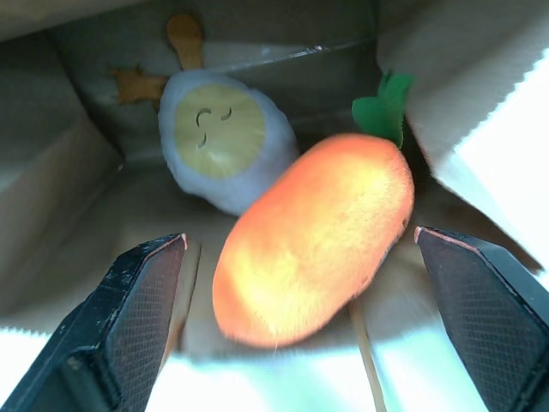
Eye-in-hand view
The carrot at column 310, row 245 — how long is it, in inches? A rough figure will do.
About 3 in

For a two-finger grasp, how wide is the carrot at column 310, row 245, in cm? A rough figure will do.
About 5 cm

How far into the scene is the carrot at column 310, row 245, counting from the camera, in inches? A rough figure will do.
About 4 in

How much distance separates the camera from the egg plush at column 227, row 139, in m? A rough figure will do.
About 0.16 m

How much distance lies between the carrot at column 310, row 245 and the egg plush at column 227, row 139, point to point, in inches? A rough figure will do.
About 3 in

